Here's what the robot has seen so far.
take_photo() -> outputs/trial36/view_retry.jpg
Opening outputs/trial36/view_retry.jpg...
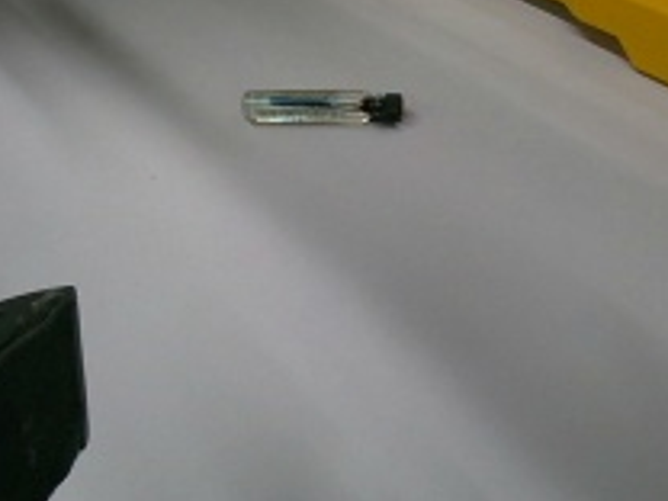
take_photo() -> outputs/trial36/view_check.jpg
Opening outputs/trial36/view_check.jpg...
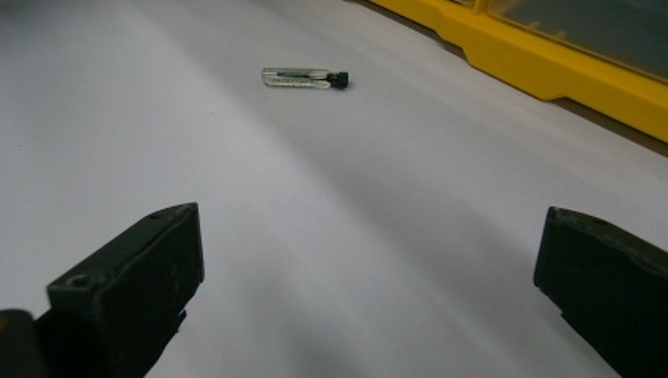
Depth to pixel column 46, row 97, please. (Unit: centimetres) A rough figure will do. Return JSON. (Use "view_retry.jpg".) {"value_cm": 26}
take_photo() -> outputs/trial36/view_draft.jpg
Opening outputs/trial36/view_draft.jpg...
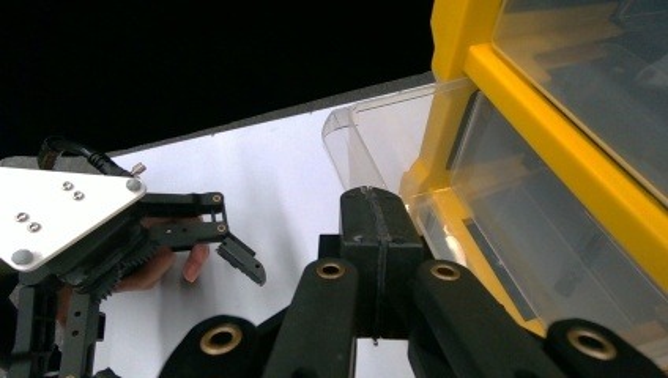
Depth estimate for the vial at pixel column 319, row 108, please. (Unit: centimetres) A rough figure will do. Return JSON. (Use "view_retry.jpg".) {"value_cm": 23}
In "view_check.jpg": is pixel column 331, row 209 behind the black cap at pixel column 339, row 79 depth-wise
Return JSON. {"value": false}
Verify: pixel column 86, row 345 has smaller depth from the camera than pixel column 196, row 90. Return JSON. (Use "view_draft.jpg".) {"value": true}
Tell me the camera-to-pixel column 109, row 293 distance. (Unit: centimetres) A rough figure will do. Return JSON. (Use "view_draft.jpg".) {"value_cm": 20}
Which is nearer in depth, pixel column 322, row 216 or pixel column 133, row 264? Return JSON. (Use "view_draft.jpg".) {"value": "pixel column 133, row 264"}
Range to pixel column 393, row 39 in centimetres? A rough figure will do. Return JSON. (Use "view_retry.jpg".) {"value_cm": 25}
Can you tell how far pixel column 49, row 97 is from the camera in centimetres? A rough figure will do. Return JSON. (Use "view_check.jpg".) {"value_cm": 22}
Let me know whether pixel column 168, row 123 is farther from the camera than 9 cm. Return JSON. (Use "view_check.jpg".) {"value": true}
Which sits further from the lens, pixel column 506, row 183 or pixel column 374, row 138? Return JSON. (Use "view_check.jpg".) {"value": "pixel column 374, row 138"}
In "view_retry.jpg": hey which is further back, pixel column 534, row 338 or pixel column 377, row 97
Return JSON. {"value": "pixel column 377, row 97"}
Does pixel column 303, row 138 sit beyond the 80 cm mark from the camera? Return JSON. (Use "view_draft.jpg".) {"value": false}
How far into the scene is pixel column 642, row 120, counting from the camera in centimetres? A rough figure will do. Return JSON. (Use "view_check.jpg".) {"value_cm": 16}
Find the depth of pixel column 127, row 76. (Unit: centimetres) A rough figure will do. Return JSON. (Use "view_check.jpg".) {"value_cm": 23}
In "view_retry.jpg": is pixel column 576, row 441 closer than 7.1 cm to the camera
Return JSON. {"value": false}
